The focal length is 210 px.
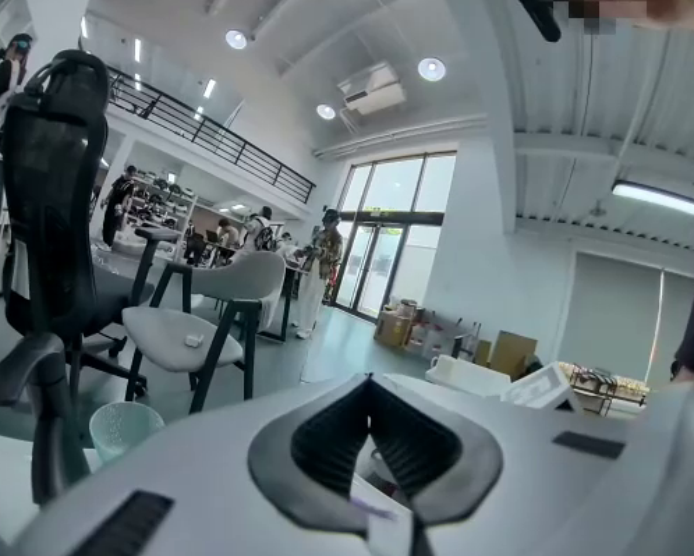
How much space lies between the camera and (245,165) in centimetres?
482.2

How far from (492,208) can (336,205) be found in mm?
4043

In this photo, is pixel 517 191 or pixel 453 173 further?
pixel 453 173

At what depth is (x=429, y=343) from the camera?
118.51 inches

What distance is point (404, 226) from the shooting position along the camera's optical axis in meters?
4.507

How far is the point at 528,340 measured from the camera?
2441 millimetres

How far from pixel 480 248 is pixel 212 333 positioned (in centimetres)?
382.7

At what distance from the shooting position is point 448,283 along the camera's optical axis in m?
3.485

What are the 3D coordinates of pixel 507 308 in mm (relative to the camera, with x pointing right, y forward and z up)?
(2555, 2794, -514)

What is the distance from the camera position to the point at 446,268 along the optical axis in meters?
3.550

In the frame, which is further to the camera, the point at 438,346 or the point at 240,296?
the point at 438,346

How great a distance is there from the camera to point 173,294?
208.8 cm

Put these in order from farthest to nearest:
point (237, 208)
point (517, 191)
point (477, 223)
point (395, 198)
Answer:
point (237, 208) > point (395, 198) > point (477, 223) > point (517, 191)

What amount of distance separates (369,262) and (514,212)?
3233mm

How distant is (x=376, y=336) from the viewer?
3.473m

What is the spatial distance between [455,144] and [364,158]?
2.500 meters

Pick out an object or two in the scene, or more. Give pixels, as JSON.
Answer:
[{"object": "cup", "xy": [117, 429]}]

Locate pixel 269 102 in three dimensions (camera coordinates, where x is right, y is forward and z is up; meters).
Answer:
(-2.184, 4.523, 4.665)
